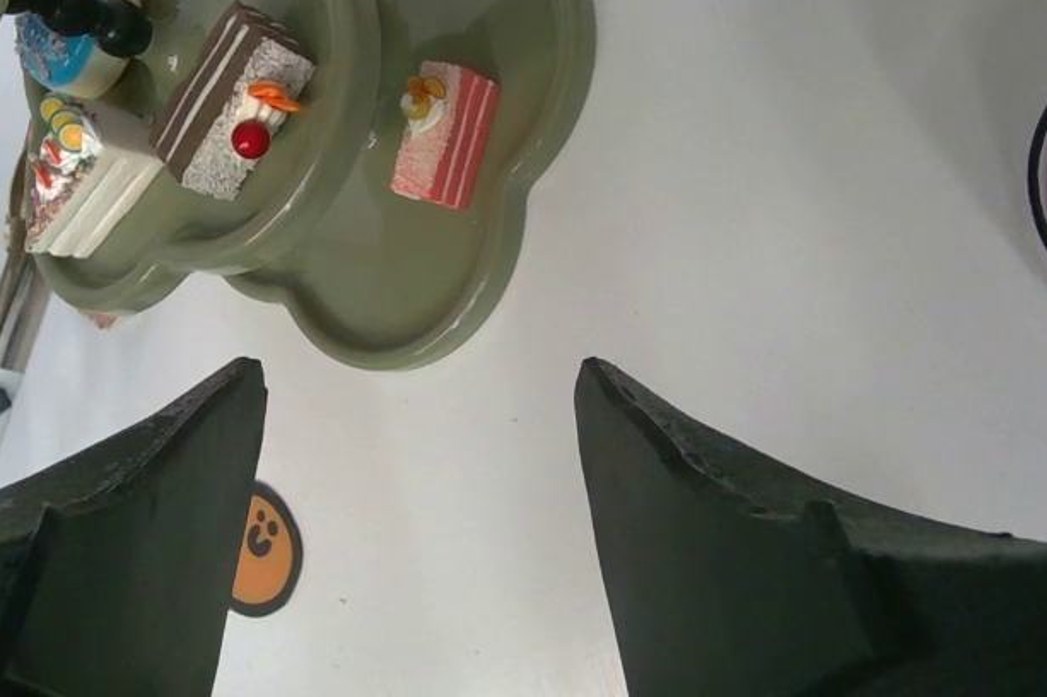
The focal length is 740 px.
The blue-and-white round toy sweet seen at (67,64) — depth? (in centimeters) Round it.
32 cm
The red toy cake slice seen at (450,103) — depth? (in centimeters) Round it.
35 cm
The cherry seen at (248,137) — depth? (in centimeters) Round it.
25 cm
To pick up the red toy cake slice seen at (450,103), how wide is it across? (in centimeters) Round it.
4 cm
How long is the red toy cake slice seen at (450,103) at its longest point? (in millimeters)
65 mm
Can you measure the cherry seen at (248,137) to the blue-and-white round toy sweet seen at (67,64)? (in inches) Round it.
5 in
